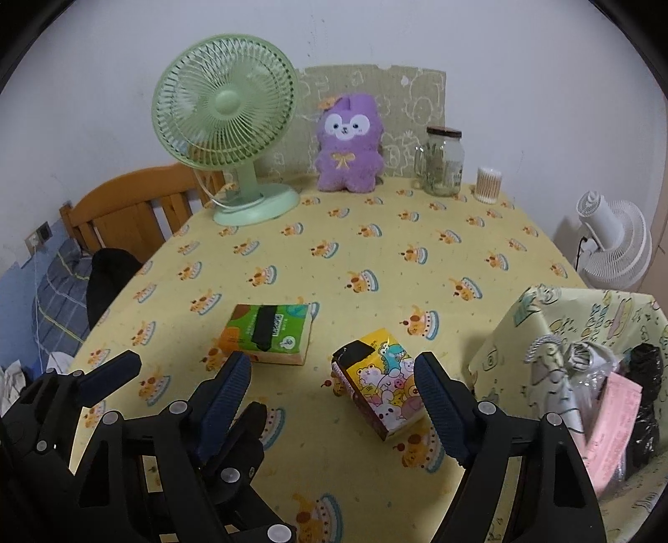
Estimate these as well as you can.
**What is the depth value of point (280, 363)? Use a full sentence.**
By my estimate, point (280, 363) is 20.4cm from the camera.

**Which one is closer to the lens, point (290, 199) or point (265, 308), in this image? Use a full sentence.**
In this photo, of point (290, 199) and point (265, 308), the one closer to the camera is point (265, 308).

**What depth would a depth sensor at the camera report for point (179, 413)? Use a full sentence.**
From where the picture was taken, point (179, 413) is about 6.6cm away.

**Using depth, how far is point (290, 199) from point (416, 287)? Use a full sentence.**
The actual distance between point (290, 199) and point (416, 287) is close to 31.0cm.

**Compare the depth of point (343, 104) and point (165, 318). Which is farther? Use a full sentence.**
Comparing how far point (343, 104) and point (165, 318) are from the camera, the farther is point (343, 104).

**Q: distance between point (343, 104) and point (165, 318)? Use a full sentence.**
The segment joining point (343, 104) and point (165, 318) has a length of 50.8cm.

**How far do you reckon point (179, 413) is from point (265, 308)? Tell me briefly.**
distance from point (179, 413) to point (265, 308) is roughly 16.2cm

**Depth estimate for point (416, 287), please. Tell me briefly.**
The picture puts point (416, 287) at a depth of 27.1cm.

